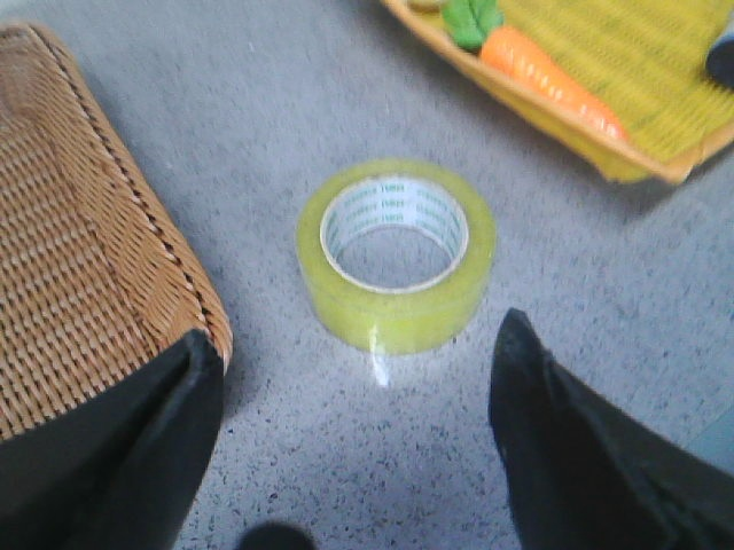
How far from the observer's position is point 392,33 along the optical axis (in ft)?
1.618

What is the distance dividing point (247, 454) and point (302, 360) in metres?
0.057

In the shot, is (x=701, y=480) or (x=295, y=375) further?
(x=295, y=375)

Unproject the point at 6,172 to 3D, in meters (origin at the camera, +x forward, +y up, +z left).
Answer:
(0.390, 0.053, 0.249)

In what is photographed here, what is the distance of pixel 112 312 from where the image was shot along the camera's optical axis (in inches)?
12.88

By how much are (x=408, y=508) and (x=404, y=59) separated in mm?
347

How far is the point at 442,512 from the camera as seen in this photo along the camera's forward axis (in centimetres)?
27.2

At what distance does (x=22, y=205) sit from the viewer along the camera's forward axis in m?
0.375

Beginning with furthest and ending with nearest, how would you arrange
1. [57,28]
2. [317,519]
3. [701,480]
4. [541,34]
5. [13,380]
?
[57,28] > [541,34] > [13,380] > [317,519] > [701,480]

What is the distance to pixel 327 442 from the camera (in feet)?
0.962

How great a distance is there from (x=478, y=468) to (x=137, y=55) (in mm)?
429

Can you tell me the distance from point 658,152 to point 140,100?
391 mm

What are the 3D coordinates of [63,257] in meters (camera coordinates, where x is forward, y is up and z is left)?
(0.349, -0.005, 0.188)

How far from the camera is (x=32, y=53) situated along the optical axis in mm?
397

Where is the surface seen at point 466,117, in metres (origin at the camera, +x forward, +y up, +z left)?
(0.427, 0.100, -0.074)

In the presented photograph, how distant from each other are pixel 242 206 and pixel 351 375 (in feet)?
0.476

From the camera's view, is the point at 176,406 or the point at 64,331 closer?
the point at 176,406

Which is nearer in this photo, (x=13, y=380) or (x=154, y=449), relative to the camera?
(x=154, y=449)

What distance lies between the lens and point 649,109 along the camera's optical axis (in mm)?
411

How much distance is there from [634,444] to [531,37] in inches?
17.83

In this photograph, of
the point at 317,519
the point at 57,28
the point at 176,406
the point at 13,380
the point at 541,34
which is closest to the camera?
the point at 176,406

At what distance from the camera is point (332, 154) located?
412mm

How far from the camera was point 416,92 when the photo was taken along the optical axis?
44.6 centimetres
